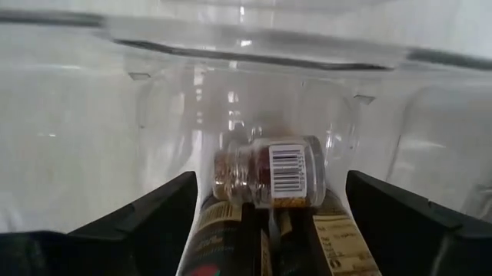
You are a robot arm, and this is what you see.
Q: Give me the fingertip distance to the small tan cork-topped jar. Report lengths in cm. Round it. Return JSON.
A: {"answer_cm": 3}
